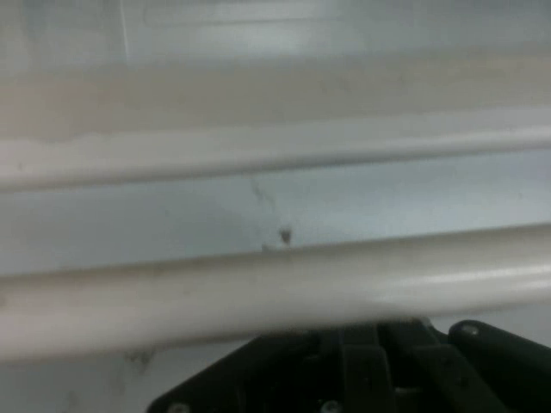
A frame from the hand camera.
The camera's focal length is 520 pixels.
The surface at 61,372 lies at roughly 25 cm from the camera.
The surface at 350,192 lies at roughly 27 cm from the camera.
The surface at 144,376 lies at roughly 25 cm from the camera.
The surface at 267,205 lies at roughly 27 cm from the camera.
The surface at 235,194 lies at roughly 27 cm from the camera.
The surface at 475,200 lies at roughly 28 cm from the camera.
